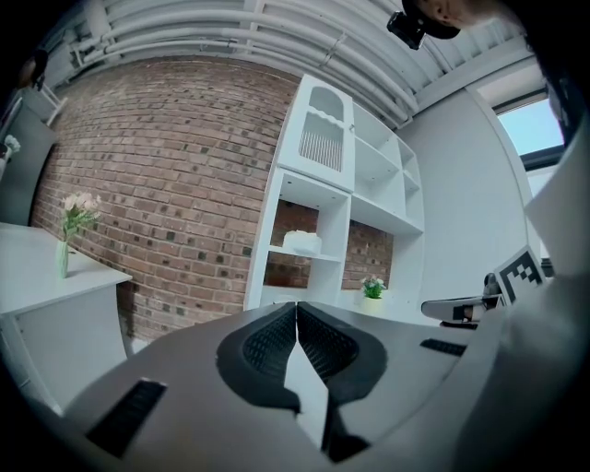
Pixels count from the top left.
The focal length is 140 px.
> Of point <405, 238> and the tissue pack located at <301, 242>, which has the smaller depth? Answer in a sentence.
Between point <405, 238> and the tissue pack located at <301, 242>, the one closer to the camera is the tissue pack located at <301, 242>.
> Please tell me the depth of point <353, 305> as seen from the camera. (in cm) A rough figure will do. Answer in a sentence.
Point <353, 305> has a depth from the camera of 70 cm.
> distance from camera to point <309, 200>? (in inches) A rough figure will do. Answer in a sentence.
The z-distance from the camera to point <309, 200> is 23 in.
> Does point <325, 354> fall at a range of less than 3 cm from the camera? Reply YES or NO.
NO
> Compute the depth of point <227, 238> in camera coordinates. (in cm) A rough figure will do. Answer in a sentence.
Looking through the camera, point <227, 238> is about 61 cm away.
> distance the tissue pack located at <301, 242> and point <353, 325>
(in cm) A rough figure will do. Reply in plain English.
Straight-line distance, the tissue pack located at <301, 242> to point <353, 325>: 35 cm.
